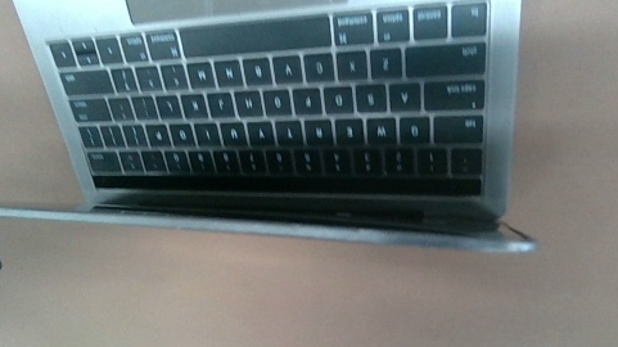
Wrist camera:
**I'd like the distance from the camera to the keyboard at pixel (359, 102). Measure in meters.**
0.281

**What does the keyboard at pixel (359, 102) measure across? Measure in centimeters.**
10.3

